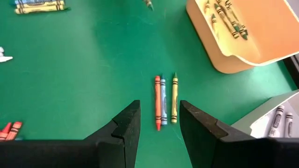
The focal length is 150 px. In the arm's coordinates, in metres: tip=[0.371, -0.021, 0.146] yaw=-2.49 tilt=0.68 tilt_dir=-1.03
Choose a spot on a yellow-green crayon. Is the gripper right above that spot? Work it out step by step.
Yellow-green crayon: pixel (175, 100)
Where the gripper would land: (146, 121)
Gap right in the image ≈ 0.047 m
Gap up in the image ≈ 0.036 m
Image right, in the arm's axes = (cos(yaw), sin(yaw)) = (cos(-2.49), sin(-2.49)) = (-0.795, -0.606)
Image up, in the arm's axes = (-sin(yaw), cos(yaw)) = (0.606, -0.795)
Move = gap right × image right + gap up × image up = 0.047 × (-0.795, -0.606) + 0.036 × (0.606, -0.795) = (-0.016, -0.057) m
Goal = tip + move = (0.371, -0.021) + (-0.016, -0.057) = (0.355, -0.078) m
Distance to move = √((-0.016)² + (-0.057)²) = 0.059 m
Lined up (within 0.02 m)? 0.059 ≥ 0.02, so no
